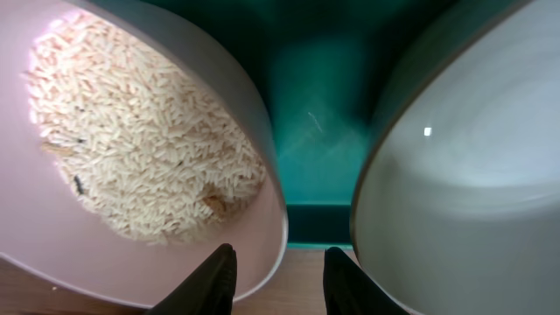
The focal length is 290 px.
How far would my fingertips travel in a straight line to get to the rice at (158, 163)? Around 2.4 in.
